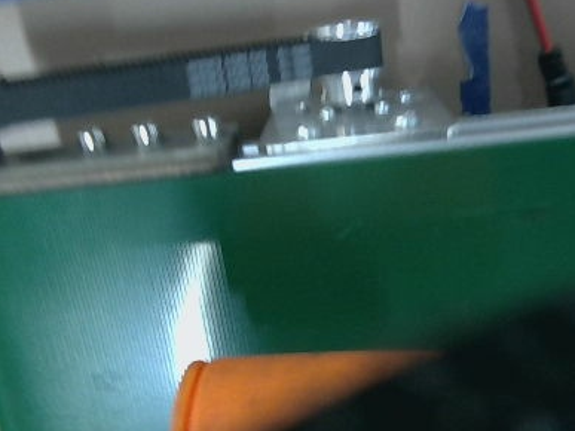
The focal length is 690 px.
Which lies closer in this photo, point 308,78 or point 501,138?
point 501,138

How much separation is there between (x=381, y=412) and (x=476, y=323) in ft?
0.263

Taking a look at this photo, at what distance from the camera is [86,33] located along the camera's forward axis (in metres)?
0.228

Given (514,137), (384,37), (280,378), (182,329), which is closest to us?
(280,378)

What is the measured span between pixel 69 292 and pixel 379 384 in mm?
98

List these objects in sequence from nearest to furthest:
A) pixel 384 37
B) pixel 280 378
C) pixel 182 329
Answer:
1. pixel 280 378
2. pixel 182 329
3. pixel 384 37

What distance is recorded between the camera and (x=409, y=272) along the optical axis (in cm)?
17.2

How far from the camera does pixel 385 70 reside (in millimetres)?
227

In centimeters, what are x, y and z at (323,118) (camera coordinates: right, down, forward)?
(1.0, -2.6, 18.5)

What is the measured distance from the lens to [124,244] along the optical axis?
0.566 feet

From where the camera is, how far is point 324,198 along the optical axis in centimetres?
16.6

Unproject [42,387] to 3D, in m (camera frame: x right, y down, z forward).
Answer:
(-0.064, 0.045, 0.187)

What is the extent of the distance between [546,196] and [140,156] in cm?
9.8

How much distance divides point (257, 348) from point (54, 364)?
0.053m

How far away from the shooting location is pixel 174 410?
11.4 cm

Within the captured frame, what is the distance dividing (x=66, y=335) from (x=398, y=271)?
0.087m

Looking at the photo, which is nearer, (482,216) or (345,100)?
(482,216)

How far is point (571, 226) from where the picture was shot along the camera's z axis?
6.49 inches

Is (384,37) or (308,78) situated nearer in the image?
(308,78)

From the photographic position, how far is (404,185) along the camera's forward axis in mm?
164

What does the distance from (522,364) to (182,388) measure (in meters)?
0.056

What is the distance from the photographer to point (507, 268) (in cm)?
17.0

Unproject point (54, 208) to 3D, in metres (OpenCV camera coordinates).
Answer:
(-0.056, -0.002, 0.171)
